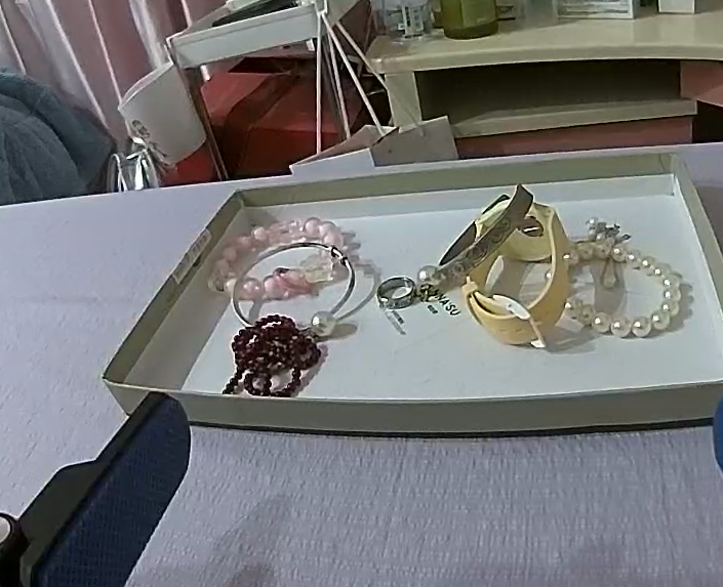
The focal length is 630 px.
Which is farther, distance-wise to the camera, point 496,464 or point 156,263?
point 156,263

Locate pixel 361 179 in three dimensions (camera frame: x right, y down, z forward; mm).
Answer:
(0, -74, 411)

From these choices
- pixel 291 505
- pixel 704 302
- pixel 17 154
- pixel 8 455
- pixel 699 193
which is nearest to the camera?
pixel 291 505

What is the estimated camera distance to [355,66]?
2.359ft

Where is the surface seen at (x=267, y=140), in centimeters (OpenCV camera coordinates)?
(-12.5, -19.4, 79.8)

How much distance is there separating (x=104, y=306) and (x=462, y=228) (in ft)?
0.810

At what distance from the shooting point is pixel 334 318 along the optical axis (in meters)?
0.341

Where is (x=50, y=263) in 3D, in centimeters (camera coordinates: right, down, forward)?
(-26.2, -1.8, 48.6)

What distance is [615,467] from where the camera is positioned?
226 mm

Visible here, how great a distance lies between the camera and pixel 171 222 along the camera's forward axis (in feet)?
1.601

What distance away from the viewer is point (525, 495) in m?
0.229

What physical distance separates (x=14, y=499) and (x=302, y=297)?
202 millimetres

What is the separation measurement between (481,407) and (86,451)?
0.205m

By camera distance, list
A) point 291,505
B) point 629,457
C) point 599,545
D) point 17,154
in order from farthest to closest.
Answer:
point 17,154
point 291,505
point 629,457
point 599,545

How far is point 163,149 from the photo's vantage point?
754 millimetres

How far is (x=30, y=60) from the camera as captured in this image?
1.222 meters

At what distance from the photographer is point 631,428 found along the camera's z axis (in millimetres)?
237

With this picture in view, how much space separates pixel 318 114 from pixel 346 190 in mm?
352

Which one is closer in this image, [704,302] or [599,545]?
[599,545]

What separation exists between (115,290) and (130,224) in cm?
9.6

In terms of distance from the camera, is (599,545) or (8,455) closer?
(599,545)

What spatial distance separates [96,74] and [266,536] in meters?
1.192

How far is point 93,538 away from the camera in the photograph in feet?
0.269
